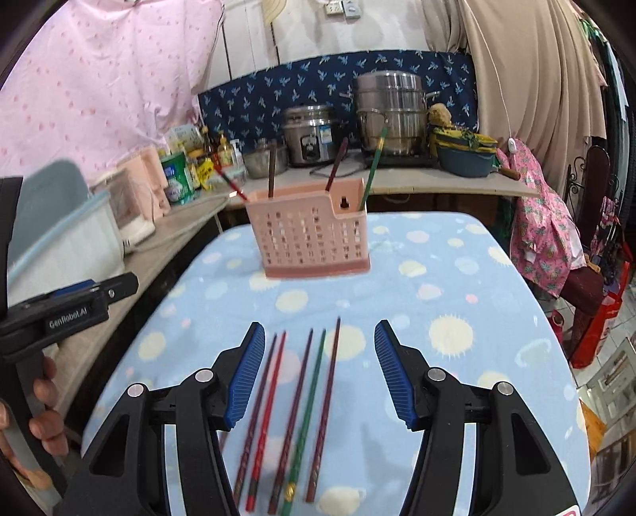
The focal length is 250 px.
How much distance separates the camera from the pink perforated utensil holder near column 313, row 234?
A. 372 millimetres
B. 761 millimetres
A. 372 millimetres
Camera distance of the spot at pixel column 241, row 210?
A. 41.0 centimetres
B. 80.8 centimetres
B. 80.8 centimetres
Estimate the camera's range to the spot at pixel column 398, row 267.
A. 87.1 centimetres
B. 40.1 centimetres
B. 40.1 centimetres
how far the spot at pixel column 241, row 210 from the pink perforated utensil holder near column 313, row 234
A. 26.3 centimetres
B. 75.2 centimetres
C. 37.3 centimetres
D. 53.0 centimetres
D. 53.0 centimetres
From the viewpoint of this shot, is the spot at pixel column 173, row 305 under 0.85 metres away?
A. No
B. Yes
B. Yes
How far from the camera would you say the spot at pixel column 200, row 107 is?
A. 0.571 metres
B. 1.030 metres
B. 1.030 metres
